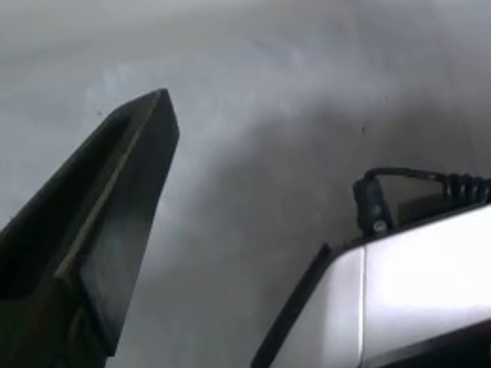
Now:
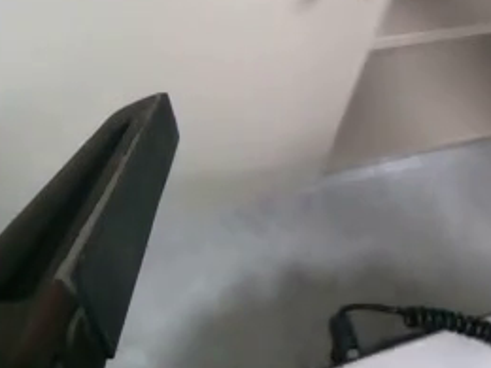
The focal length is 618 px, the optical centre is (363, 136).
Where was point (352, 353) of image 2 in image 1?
[379, 227]
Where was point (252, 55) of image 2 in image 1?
out of view
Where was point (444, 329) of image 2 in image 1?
out of view
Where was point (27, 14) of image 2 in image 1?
out of view
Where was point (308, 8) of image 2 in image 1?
out of view
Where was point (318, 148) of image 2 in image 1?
out of view
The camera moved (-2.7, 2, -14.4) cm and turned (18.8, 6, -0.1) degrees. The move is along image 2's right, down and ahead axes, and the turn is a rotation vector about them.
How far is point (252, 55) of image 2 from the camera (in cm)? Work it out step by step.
Match in image 1: out of view, so can't triangulate
Depth by eye ≈ 45.7 cm
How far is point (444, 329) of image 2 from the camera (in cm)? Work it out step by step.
Match in image 1: out of view, so can't triangulate
Depth by eye ≈ 59.6 cm
